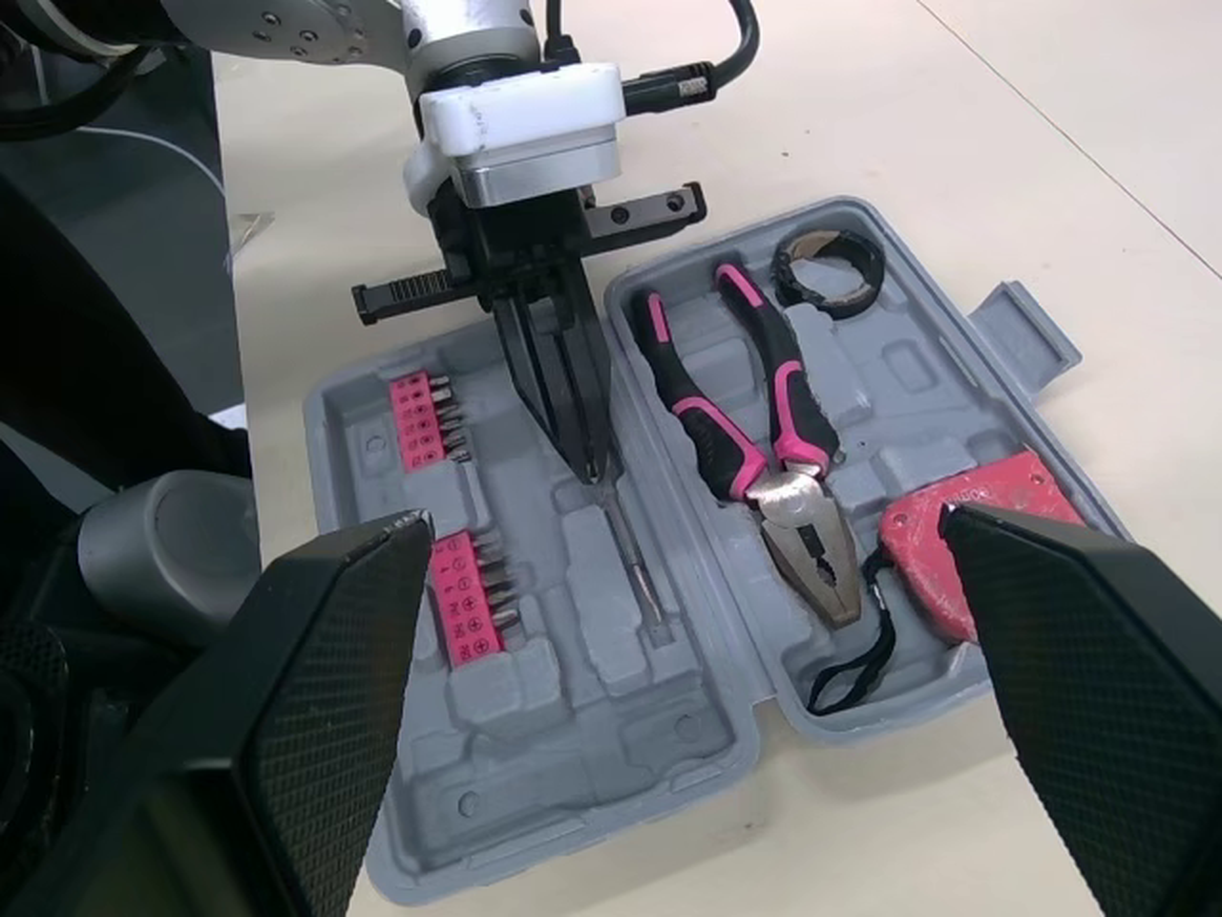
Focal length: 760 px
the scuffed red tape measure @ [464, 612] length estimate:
4 centimetres.
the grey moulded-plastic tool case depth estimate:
23 centimetres.
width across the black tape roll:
4 centimetres.
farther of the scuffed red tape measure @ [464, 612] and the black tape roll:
The black tape roll.
